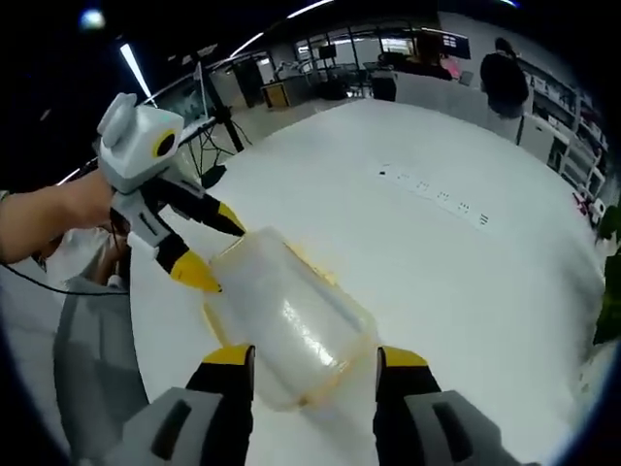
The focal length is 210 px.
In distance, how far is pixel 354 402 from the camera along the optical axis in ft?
0.52

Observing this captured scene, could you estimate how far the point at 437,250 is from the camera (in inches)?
9.46

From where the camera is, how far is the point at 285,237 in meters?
0.32

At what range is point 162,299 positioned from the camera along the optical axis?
0.30 m

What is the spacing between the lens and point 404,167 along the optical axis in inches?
14.46

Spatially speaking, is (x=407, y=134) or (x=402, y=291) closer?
(x=402, y=291)

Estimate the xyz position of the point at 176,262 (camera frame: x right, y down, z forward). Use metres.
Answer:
(-0.115, 0.013, 0.145)

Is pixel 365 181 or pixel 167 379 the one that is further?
pixel 365 181

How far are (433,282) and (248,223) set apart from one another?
31.4 centimetres

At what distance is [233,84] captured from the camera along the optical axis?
3.41 m

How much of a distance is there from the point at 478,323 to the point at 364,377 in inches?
5.83

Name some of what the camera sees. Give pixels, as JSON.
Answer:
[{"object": "container", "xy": [286, 325]}]

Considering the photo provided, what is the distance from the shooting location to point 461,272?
0.21 m

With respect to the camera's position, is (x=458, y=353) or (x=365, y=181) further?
(x=365, y=181)

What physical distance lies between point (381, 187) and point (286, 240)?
0.629ft

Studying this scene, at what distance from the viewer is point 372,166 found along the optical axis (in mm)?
389

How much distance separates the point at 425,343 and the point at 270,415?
0.19 meters

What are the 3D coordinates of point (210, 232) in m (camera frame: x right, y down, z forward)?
(-0.206, -0.031, 0.378)
